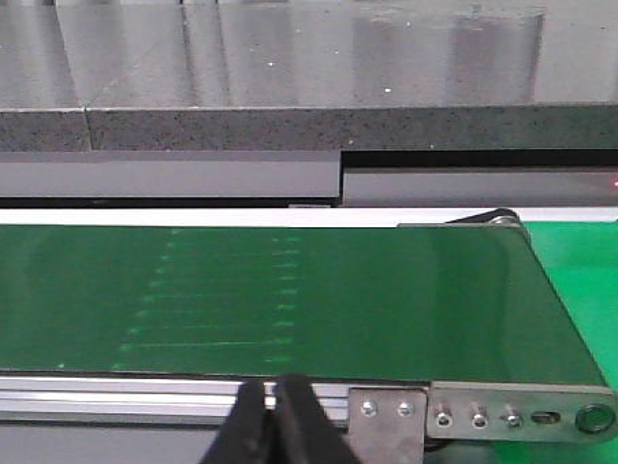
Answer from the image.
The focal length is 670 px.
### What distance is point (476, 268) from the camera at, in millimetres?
375

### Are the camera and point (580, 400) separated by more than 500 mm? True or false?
false

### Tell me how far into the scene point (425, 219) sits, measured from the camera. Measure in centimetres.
59

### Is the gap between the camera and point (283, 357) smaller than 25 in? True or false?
true

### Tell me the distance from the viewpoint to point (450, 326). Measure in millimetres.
327

